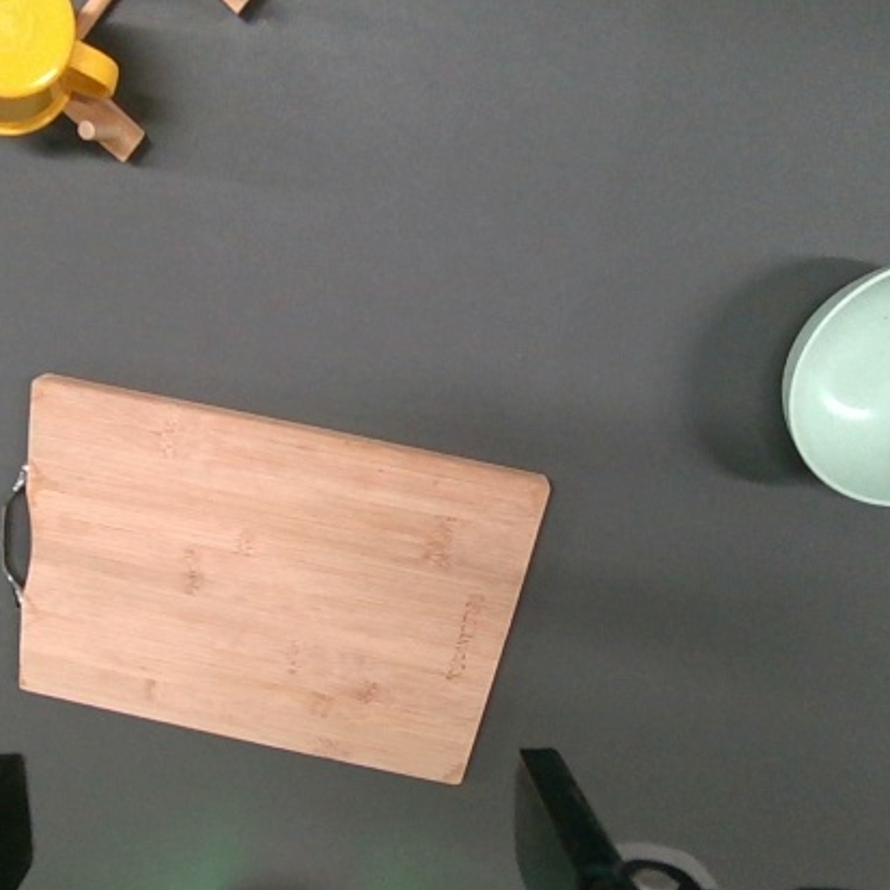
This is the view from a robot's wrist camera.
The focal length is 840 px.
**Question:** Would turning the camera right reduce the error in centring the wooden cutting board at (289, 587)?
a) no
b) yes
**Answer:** a

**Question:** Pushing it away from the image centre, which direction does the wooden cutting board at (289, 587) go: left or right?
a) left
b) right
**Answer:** a

